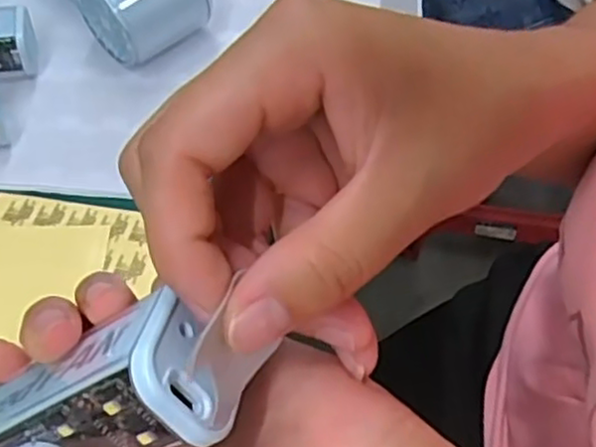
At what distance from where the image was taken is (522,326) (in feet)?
1.24

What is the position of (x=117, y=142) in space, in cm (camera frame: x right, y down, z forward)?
(-9.8, -4.4, 37.9)

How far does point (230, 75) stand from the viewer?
15.3cm

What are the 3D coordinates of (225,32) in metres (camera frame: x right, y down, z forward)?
(-0.044, -0.117, 0.424)

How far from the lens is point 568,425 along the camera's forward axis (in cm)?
32.6

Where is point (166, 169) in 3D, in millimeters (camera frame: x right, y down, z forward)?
(-28, -12, 151)

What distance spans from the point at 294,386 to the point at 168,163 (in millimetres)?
68

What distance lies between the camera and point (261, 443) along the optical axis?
17.5 cm

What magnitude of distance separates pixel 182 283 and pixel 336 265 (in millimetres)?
34

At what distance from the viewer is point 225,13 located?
1.414 feet

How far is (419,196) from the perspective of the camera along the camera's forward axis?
0.532 ft

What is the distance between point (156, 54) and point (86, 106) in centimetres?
5.0

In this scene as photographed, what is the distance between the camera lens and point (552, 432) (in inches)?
13.14

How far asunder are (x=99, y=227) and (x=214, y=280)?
21.0cm

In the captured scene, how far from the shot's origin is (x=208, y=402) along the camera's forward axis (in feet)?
0.52

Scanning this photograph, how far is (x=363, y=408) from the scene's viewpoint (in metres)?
0.17
